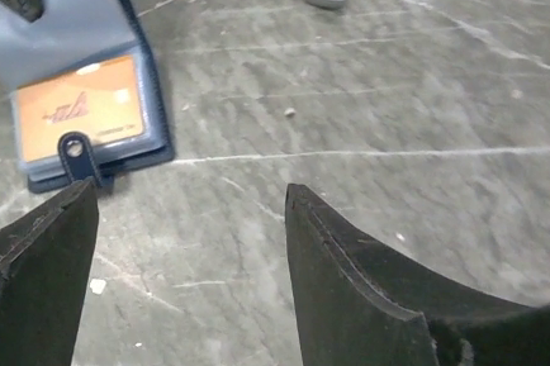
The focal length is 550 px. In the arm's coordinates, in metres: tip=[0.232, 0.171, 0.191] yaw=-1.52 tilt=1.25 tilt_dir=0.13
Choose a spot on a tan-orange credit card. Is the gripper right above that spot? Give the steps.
Tan-orange credit card: at (85, 101)
Where the gripper would land: (277, 271)
Offset right in the image: about -0.118 m
Offset up in the image: about 0.107 m
Image right, in the arm's axes = (cos(yaw), sin(yaw)) = (cos(-1.52), sin(-1.52)) = (0.051, -0.999)
Image up, in the arm's axes = (-sin(yaw), cos(yaw)) = (0.999, 0.051)
Move = offset right * image right + offset up * image up = -0.118 * (0.051, -0.999) + 0.107 * (0.999, 0.051) = (0.101, 0.123) m
Goal = tip + move = (0.232, 0.171) + (0.101, 0.123) = (0.333, 0.294) m
Distance to move = sqrt(0.101^2 + 0.123^2) = 0.159 m
Lined up (within 0.02 m)? 0.159 >= 0.02, so no
